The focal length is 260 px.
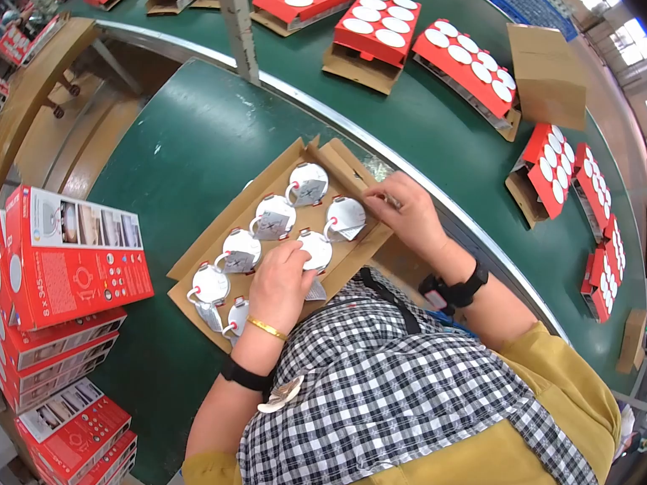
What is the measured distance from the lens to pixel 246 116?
486 millimetres

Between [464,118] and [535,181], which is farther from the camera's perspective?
[464,118]

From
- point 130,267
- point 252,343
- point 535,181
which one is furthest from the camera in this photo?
point 535,181

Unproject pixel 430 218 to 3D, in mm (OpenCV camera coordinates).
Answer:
(136, -31, 306)

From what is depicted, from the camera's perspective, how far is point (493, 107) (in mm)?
515

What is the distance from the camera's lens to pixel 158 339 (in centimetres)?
48.5

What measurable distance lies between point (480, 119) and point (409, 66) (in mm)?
259

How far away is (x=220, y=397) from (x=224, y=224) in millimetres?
253

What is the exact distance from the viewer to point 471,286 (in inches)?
11.50

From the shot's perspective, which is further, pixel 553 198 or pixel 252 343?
pixel 553 198

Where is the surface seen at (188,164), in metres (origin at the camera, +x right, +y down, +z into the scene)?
(-0.282, -0.165, 0.471)

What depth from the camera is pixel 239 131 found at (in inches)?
19.13

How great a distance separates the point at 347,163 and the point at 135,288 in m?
0.482

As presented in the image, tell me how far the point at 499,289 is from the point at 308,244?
289 millimetres

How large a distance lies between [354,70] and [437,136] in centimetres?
27.0

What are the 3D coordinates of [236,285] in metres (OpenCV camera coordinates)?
(-0.143, 0.070, 0.404)

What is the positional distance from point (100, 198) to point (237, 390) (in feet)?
1.795

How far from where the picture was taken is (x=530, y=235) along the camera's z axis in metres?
0.597

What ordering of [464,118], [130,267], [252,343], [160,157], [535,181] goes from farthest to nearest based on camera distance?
[464,118], [535,181], [160,157], [130,267], [252,343]

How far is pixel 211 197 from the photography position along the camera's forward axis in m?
0.481

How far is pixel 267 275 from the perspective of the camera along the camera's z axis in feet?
1.052

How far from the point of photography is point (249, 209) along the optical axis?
15.91 inches

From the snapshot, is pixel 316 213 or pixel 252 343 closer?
pixel 252 343
